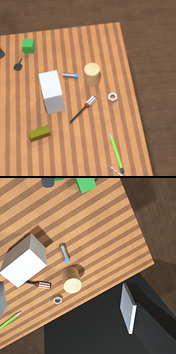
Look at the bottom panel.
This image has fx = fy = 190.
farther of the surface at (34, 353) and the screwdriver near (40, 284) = surface at (34, 353)
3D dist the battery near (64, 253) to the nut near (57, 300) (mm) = 168
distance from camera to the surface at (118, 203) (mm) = 481
